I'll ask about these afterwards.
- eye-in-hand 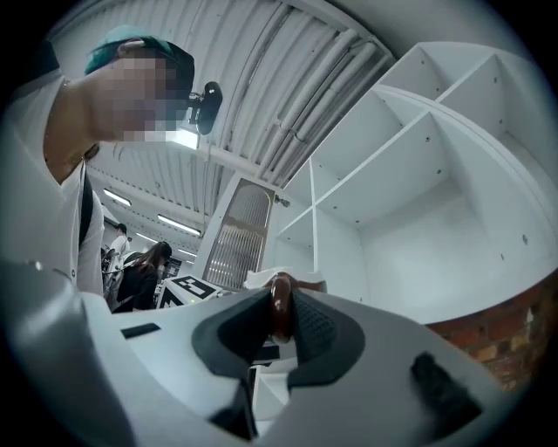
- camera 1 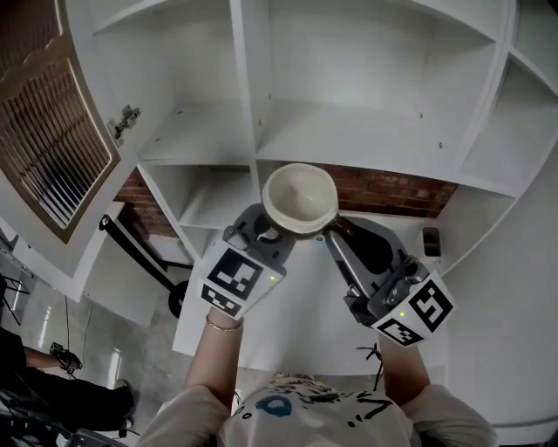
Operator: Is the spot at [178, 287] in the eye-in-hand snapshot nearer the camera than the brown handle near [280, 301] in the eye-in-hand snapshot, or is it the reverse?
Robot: The brown handle near [280, 301] in the eye-in-hand snapshot is closer to the camera.
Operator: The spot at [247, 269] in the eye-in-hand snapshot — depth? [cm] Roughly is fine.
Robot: Roughly 51 centimetres.
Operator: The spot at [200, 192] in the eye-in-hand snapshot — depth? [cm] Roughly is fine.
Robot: Roughly 244 centimetres from the viewpoint.
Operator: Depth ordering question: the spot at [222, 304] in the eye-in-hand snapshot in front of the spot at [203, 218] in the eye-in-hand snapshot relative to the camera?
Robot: yes
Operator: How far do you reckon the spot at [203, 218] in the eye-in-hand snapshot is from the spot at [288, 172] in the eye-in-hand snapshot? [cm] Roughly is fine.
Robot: Around 262 centimetres, point to point.
